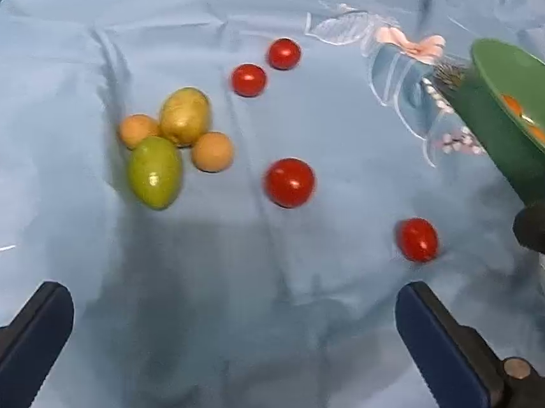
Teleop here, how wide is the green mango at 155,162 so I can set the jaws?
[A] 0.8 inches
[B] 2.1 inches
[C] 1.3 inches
[C]

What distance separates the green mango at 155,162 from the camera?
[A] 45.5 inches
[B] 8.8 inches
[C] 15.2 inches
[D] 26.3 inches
[B]

